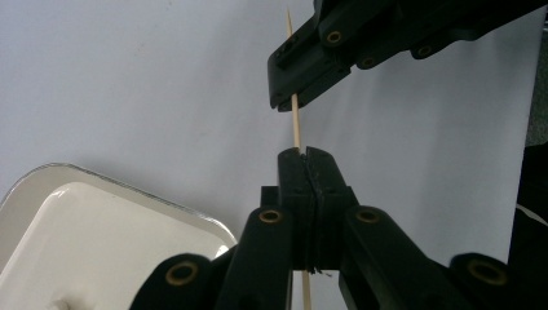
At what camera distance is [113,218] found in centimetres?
17.0

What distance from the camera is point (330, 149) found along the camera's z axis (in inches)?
6.88

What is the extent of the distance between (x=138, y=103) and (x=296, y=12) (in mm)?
133

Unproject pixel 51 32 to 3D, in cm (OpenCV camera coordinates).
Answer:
(-17.6, -9.7, 22.1)

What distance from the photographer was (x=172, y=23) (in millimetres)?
214

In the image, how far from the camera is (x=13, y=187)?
0.162 m

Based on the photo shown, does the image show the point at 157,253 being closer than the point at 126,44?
Yes

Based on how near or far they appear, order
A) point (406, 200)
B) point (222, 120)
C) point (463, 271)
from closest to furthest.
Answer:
point (463, 271) → point (406, 200) → point (222, 120)

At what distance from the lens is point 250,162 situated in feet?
0.579

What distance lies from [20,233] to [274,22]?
0.709 feet

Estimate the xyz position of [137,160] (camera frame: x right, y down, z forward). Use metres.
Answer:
(-0.088, 0.004, 0.182)

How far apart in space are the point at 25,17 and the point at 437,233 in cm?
34.1

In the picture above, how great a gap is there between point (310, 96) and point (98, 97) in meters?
0.158

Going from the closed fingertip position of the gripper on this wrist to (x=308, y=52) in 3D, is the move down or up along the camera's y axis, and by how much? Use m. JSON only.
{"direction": "up", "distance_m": 0.050}

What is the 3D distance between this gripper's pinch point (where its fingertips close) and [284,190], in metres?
0.033

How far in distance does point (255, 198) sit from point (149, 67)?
125mm

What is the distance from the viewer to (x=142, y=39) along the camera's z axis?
0.695 feet

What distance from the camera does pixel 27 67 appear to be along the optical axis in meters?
0.212

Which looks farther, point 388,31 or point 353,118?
point 353,118

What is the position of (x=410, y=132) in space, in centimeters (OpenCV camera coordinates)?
(8.6, -1.4, 17.4)

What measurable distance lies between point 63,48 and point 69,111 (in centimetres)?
5.7

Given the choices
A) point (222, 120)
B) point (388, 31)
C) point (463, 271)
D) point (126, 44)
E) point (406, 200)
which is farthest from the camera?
point (126, 44)

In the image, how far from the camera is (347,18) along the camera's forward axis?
99 mm

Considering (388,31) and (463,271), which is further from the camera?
(388,31)

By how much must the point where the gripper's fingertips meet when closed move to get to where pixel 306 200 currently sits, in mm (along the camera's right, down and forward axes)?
(-1, 6, -34)

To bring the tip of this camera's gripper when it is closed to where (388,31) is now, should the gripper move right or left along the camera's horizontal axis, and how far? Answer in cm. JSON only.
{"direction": "right", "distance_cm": 3.4}

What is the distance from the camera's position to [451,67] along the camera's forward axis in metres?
0.185
